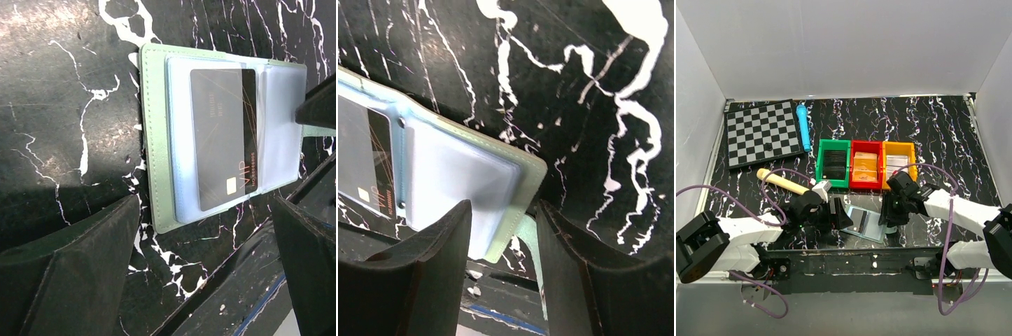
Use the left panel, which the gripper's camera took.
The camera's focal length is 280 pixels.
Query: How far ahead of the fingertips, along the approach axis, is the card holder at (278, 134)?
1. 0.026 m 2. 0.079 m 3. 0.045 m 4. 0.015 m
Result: 2. 0.079 m
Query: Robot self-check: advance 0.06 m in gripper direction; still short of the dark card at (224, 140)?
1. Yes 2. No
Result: 2. No
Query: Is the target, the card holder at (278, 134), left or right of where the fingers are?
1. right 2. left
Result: 1. right
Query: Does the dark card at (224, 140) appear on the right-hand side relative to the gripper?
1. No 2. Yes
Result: 2. Yes
